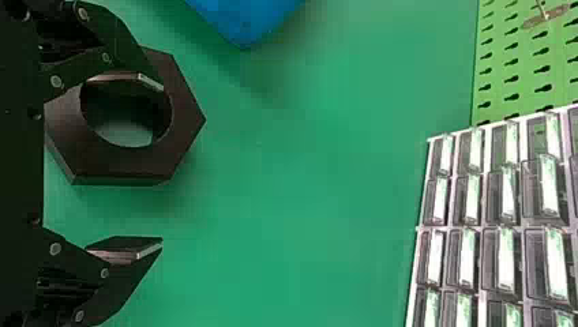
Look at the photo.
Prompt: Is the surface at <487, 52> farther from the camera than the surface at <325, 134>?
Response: yep

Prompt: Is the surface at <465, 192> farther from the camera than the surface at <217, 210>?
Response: yep

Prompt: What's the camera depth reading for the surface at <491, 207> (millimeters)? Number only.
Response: 362

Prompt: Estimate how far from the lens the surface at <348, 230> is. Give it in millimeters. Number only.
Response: 349

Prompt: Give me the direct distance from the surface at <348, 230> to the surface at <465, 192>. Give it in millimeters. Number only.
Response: 181

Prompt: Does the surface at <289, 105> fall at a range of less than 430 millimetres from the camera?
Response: yep

